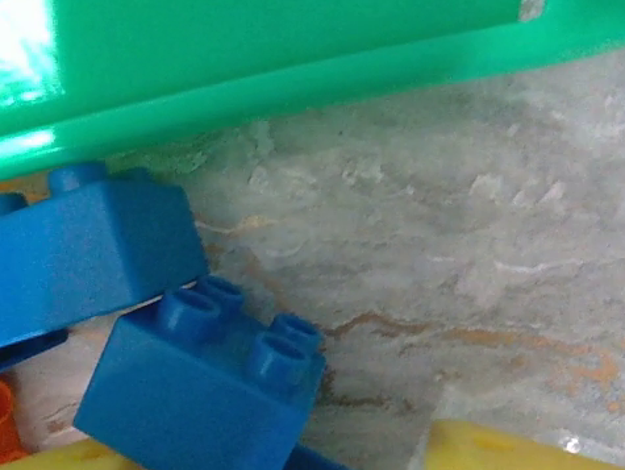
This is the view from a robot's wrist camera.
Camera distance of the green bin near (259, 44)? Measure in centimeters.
6.2 centimeters
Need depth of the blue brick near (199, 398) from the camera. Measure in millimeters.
69 millimeters
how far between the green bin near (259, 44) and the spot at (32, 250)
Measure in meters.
0.045 meters
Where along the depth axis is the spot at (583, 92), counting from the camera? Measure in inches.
3.6 inches
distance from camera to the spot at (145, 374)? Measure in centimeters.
7.0 centimeters
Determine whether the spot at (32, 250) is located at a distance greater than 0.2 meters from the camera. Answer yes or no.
no
